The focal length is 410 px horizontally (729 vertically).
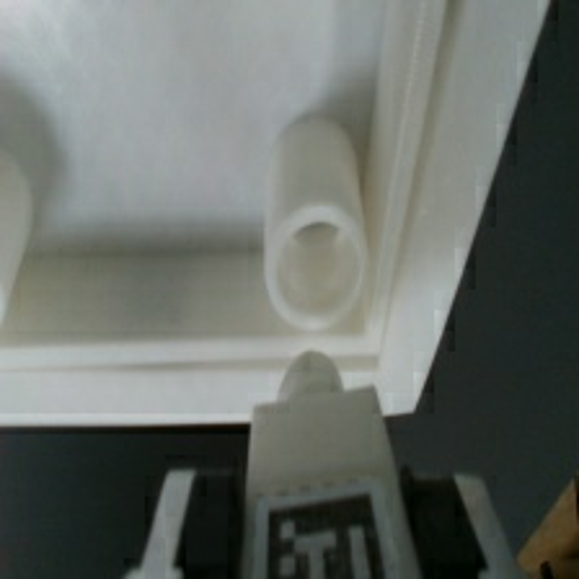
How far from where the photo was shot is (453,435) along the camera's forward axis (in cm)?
23.2

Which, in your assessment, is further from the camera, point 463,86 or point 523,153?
point 523,153

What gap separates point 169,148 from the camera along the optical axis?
0.136 meters

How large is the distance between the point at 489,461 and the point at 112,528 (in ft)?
0.762

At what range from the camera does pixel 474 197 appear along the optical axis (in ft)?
0.396

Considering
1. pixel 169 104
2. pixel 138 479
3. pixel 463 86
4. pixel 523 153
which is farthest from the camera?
pixel 138 479

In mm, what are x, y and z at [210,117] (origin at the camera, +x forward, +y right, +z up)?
(132, -27, 31)

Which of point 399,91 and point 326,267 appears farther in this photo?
point 326,267

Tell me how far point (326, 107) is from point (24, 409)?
12.8cm

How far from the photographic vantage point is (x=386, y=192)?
122 millimetres

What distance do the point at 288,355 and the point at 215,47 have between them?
62 mm

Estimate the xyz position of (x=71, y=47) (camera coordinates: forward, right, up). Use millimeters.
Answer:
(120, -65, 39)

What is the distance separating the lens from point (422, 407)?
21.7 centimetres

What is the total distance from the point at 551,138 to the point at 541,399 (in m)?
0.105

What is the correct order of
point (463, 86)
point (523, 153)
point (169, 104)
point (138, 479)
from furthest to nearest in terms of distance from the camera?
point (138, 479) → point (523, 153) → point (169, 104) → point (463, 86)

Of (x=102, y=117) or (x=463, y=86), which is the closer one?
(x=463, y=86)

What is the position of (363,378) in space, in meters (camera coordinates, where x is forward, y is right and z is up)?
(0.157, 0.027, -0.020)

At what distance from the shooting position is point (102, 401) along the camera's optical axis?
6.07 inches

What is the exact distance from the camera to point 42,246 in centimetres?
14.8

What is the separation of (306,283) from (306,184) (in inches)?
0.83

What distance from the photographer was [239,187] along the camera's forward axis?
0.474ft

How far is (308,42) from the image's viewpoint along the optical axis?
0.124 meters

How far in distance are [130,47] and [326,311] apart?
75 millimetres
